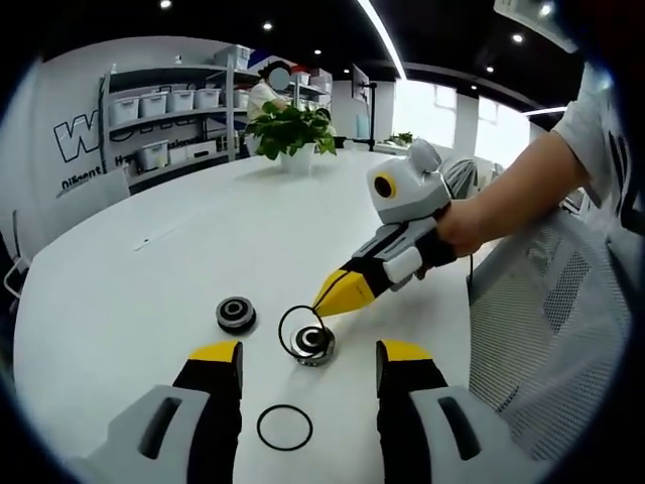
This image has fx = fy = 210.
Input: camera to the metal wheel seen at (312,346) distance pls
a: 33 centimeters
b: 18 centimeters
c: 61 centimeters
Output: b
Input: I want to know how far the potted plant seen at (292,129) is from the camera.
a: 71 centimeters
b: 117 centimeters
Output: a
Input: Find the depth of point (303,400).
a: 8 centimeters
b: 4 centimeters
c: 28 centimeters
d: 15 centimeters
Output: d
